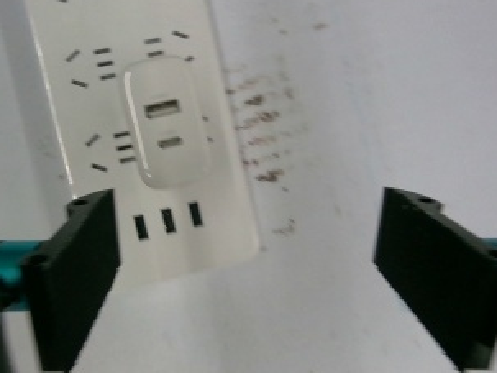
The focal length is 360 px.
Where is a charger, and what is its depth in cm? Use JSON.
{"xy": [168, 132], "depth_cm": 17.8}
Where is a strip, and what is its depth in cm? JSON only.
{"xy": [100, 91], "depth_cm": 17.5}
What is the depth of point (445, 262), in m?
0.078
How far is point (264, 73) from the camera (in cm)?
21.1
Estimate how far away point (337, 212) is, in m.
0.216
